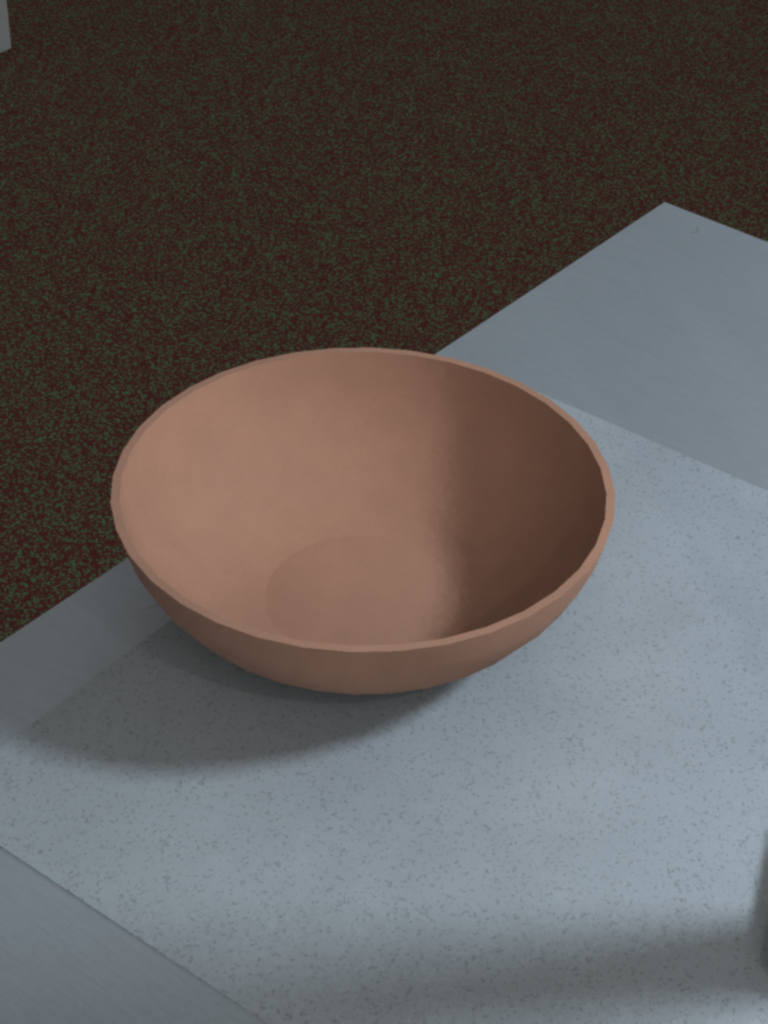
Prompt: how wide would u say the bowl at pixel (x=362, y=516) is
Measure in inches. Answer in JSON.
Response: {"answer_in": 6.6}

